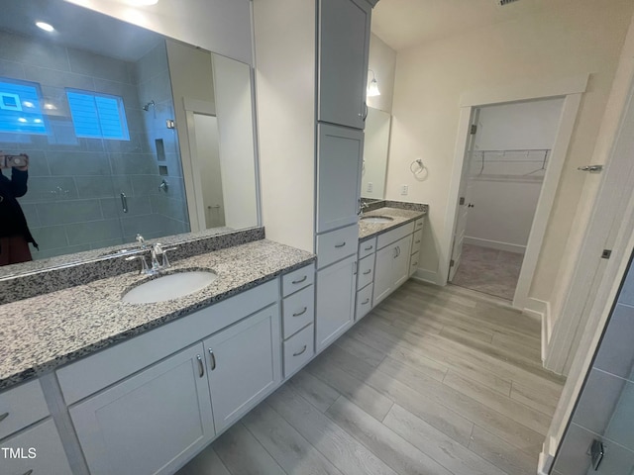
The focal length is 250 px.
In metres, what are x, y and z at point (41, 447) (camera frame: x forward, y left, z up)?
(0.72, 0.78, -0.60)

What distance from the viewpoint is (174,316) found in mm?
922

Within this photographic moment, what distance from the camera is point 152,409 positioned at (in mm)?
947

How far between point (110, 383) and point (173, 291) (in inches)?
20.2

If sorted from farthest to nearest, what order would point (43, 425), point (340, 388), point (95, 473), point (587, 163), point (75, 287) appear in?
point (587, 163) → point (340, 388) → point (75, 287) → point (95, 473) → point (43, 425)

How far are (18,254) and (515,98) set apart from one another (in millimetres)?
3507

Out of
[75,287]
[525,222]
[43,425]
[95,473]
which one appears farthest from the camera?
[525,222]

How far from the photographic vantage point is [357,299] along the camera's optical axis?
208cm

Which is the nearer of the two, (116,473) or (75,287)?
(116,473)

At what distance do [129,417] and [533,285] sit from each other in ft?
10.6

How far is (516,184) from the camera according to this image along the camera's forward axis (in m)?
4.11

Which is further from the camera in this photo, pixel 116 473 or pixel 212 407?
pixel 212 407

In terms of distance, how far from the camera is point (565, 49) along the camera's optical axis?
2025mm

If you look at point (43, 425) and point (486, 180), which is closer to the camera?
point (43, 425)

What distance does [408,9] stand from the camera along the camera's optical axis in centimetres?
207

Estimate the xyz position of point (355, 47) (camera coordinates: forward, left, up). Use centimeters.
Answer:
(148, -22, 111)

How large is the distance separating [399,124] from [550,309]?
2.40 meters

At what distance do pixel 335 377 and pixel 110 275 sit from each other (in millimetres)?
1450

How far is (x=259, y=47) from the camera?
1.53m

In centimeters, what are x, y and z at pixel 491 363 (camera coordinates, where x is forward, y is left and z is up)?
(187, -129, -93)

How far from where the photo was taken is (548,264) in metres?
2.39

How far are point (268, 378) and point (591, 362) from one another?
1.44 m

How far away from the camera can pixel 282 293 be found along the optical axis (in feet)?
4.52
